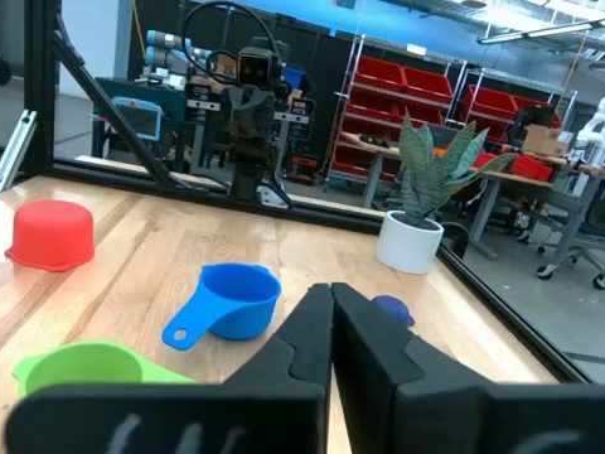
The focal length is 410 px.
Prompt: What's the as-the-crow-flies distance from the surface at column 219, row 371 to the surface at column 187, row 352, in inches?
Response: 1.4 inches.

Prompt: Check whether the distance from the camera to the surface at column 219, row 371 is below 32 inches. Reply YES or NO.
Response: YES.

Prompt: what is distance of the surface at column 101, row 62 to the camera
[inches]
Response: 145.2 inches.

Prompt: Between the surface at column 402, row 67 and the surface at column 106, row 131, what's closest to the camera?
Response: The surface at column 106, row 131.

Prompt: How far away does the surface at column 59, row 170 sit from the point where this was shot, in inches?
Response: 27.1 inches.

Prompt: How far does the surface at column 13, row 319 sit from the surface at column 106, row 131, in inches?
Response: 100.6 inches.

